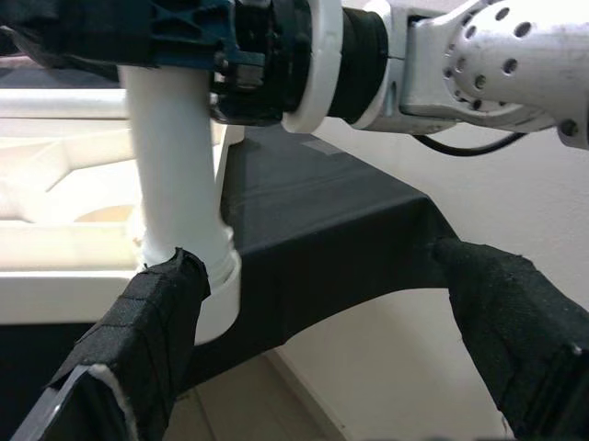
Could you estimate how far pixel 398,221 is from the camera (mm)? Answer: 340 mm
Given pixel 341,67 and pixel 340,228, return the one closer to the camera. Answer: pixel 341,67
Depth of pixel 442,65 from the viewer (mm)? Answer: 146 mm
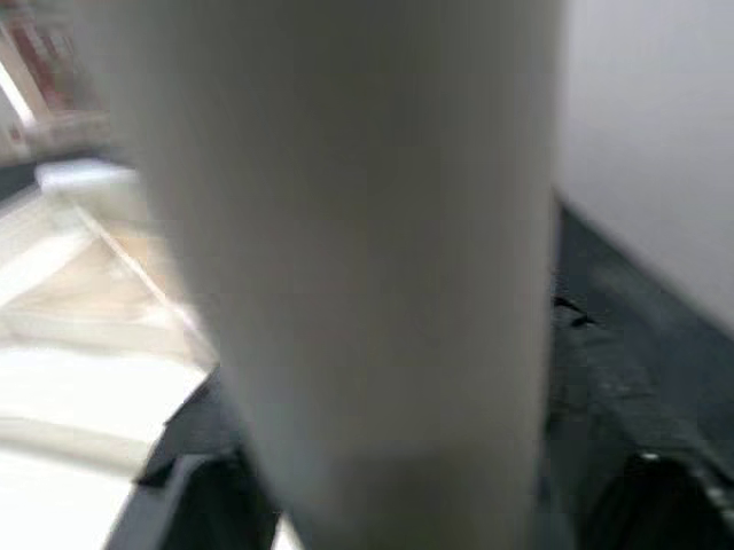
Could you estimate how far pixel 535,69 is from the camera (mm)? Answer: 46 mm
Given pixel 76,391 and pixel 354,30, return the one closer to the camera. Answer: pixel 354,30
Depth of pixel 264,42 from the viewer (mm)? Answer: 40 mm
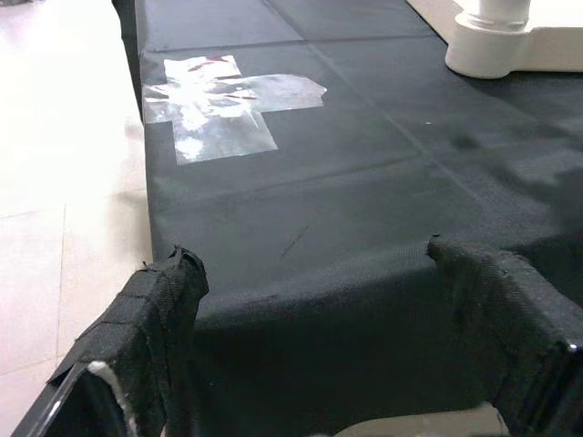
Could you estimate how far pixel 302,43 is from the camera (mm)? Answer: 417 mm
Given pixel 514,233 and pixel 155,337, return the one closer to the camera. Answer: pixel 155,337
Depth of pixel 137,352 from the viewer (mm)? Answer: 65 mm
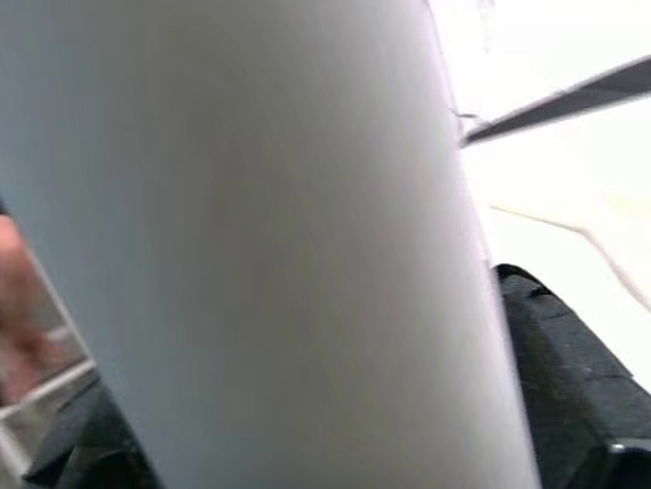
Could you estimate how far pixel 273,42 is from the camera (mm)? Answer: 43 mm
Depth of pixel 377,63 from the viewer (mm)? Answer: 48 mm
